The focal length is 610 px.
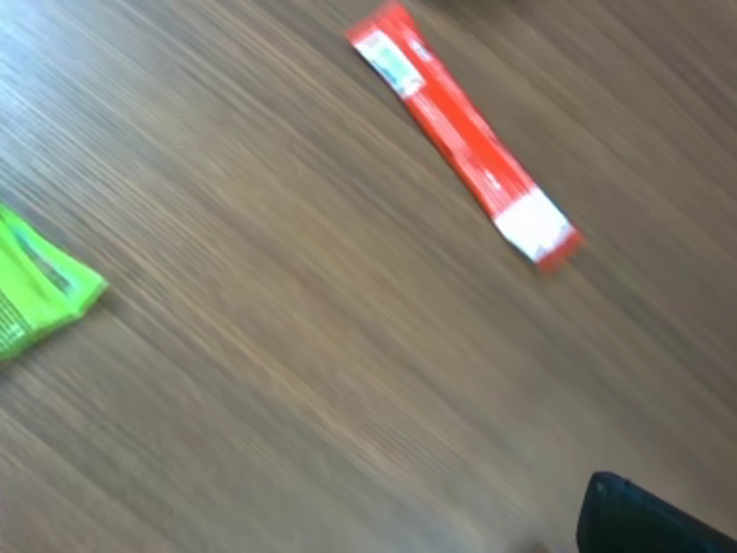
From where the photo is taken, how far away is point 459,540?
30.9 centimetres

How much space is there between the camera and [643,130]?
36.4 cm

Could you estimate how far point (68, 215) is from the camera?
0.273 metres

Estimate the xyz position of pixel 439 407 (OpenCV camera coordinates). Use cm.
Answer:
(3.4, 6.6, 31.3)

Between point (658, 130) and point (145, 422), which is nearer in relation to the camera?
point (145, 422)

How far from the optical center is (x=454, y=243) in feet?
1.068

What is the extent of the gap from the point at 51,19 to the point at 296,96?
4.97 inches

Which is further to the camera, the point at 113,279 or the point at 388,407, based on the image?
the point at 388,407

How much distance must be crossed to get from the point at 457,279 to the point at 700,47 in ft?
0.679

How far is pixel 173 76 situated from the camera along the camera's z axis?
0.965 feet

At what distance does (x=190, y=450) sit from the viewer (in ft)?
0.911

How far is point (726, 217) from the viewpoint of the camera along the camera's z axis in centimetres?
37.3

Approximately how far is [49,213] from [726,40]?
392 mm

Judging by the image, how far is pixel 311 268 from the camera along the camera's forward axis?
30.3 centimetres

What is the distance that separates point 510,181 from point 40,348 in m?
0.248

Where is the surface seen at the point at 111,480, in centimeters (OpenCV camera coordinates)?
(-11.8, 9.4, 26.6)

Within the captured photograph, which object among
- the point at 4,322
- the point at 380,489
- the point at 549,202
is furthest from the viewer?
the point at 549,202

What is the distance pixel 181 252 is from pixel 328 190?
3.15 inches

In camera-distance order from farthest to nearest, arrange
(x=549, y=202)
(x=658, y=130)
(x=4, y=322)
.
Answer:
(x=658, y=130) > (x=549, y=202) > (x=4, y=322)

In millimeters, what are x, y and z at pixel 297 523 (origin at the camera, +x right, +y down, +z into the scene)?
(-34, 118, 288)

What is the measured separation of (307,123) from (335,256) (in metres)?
0.070

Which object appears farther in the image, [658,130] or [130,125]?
[658,130]

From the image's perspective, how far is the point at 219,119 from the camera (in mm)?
298
